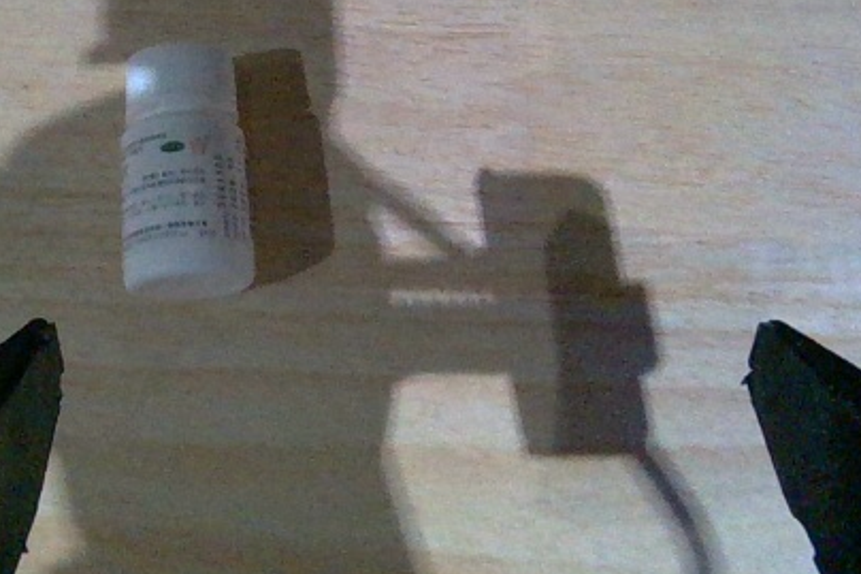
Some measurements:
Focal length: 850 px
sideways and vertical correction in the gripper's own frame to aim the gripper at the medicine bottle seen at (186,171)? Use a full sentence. To center the medicine bottle seen at (186,171) on the tool axis, the gripper moves 1.6 inches to the left and 1.0 inches down.
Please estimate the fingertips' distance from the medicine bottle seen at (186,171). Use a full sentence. The medicine bottle seen at (186,171) sits 3.9 inches from the gripper's fingertips.
